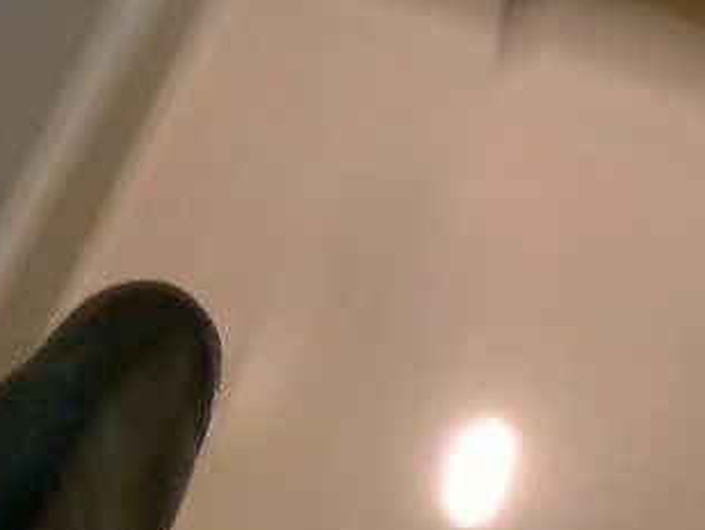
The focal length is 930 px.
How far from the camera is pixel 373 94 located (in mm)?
774

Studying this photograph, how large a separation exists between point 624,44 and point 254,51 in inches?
12.27

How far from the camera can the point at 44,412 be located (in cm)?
7.1

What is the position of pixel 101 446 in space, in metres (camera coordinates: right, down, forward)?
(-0.019, 0.014, 0.073)

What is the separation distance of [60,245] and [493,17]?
397 mm

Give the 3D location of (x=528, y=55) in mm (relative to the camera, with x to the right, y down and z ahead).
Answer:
(148, -175, 774)

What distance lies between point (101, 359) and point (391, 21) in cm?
74.2

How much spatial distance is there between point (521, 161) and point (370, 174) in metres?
0.124

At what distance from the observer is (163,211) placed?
0.749 meters

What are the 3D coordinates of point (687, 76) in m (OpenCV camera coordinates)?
(0.282, -0.158, 0.764)

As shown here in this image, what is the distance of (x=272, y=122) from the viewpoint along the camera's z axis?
77.1 centimetres

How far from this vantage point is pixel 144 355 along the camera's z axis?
0.275ft

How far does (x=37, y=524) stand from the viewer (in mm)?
64

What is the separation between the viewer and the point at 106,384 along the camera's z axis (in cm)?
7.6

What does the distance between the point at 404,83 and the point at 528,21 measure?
12.1cm

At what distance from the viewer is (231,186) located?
757 mm

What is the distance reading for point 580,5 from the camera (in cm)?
78.7
